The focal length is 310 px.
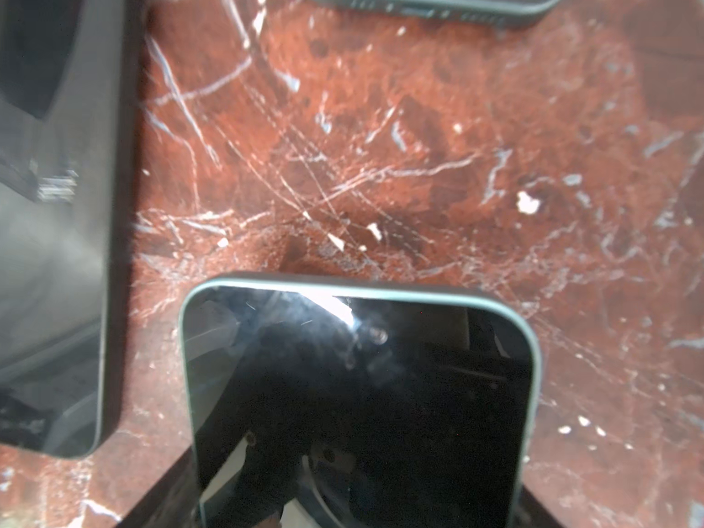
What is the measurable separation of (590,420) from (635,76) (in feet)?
0.296

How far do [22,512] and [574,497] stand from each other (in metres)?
0.188

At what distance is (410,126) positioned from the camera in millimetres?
85

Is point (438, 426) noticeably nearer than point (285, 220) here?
Yes

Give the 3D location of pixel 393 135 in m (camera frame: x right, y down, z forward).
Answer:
(0.011, -0.033, 0.086)

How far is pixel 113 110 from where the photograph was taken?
0.078 meters

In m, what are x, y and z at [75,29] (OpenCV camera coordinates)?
(-0.071, -0.056, 0.076)

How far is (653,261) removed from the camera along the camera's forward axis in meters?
0.091

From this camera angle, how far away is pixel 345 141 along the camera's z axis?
0.086 m

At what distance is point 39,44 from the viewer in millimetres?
76

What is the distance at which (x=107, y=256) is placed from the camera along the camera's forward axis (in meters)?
0.083

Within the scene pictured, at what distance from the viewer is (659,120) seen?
0.086m

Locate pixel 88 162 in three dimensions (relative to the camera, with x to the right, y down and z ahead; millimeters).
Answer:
(-72, -26, 80)

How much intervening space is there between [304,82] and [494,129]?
53 millimetres

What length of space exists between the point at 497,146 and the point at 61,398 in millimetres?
145

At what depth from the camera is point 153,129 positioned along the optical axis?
0.279 feet

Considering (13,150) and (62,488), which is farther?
(62,488)

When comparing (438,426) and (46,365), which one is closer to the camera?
(438,426)

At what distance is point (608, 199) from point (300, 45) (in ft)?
0.302

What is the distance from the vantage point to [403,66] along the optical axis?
3.28 inches

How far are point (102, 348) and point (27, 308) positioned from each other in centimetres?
2.5
